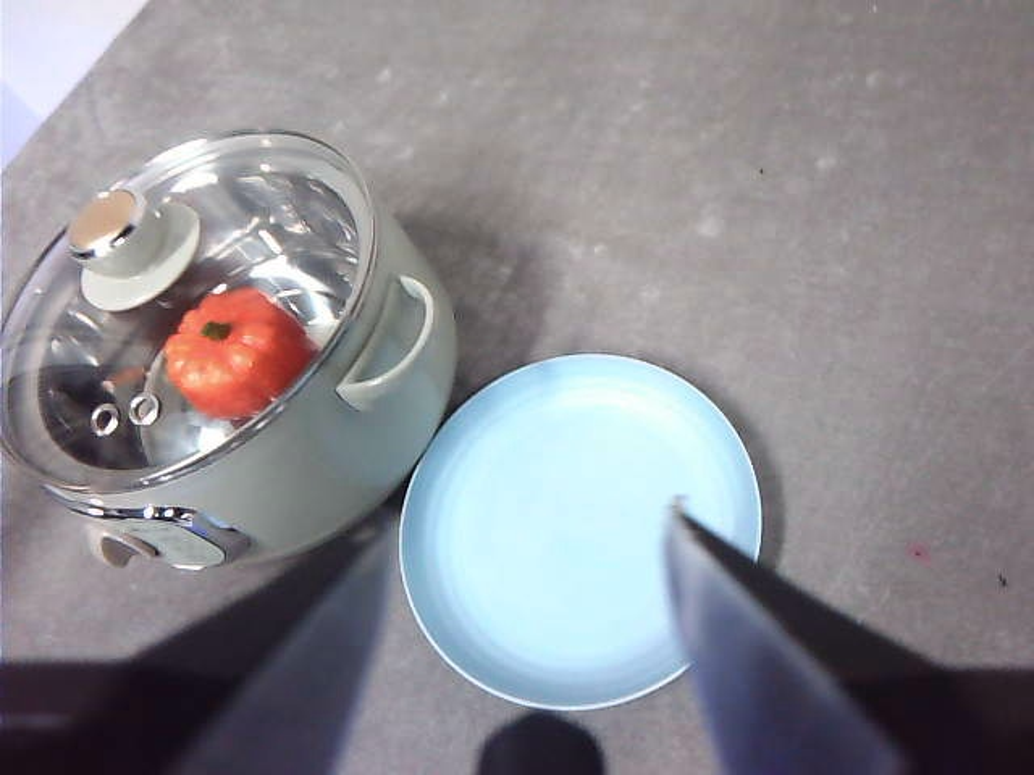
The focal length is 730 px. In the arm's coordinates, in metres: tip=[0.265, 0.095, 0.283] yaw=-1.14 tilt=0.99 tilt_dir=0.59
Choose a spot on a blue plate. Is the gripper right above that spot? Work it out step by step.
Blue plate: at (540, 493)
Where the gripper would land: (658, 746)
Gap right in the picture ~ -0.055 m
Gap up in the picture ~ 0.134 m
Picture right, in the arm's axes = (cos(yaw), sin(yaw)) = (cos(-1.14), sin(-1.14)) = (0.418, -0.909)
Picture up, in the arm's axes = (-sin(yaw), cos(yaw)) = (0.909, 0.418)
Move = gap right * picture right + gap up * picture up = -0.055 * (0.418, -0.909) + 0.134 * (0.909, 0.418) = (0.099, 0.106) m
Target = tip + move = (0.265, 0.095) + (0.099, 0.106) = (0.364, 0.201) m
Distance to move = sqrt(0.099**2 + 0.106**2) = 0.145 m
Lined up (within 0.02 m)? 0.145 >= 0.02, so no
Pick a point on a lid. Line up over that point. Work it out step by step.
Lid: at (267, 213)
Where the gripper would land: (658, 746)
Gap right in the picture ~ -0.213 m
Gap up in the picture ~ 0.303 m
Picture right, in the arm's axes = (cos(yaw), sin(yaw)) = (cos(-1.14), sin(-1.14)) = (0.418, -0.909)
Picture up, in the arm's axes = (-sin(yaw), cos(yaw)) = (0.909, 0.418)
Move = gap right * picture right + gap up * picture up = -0.213 * (0.418, -0.909) + 0.303 * (0.909, 0.418) = (0.186, 0.320) m
Target = tip + move = (0.265, 0.095) + (0.186, 0.320) = (0.451, 0.415) m
Distance to move = sqrt(0.186**2 + 0.320**2) = 0.370 m
Lined up already (within 0.02 m)? 0.370 >= 0.02, so no
